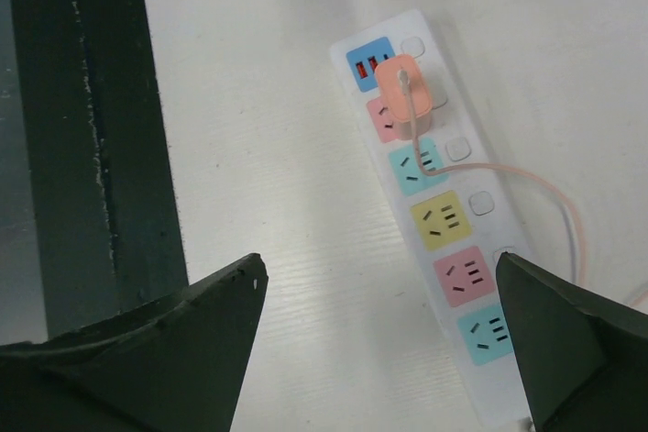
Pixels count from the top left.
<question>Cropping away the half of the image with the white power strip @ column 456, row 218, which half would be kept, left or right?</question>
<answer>Left</answer>
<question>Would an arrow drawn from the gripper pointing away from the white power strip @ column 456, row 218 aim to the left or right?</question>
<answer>Left</answer>
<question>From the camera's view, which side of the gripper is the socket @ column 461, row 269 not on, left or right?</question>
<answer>Left</answer>
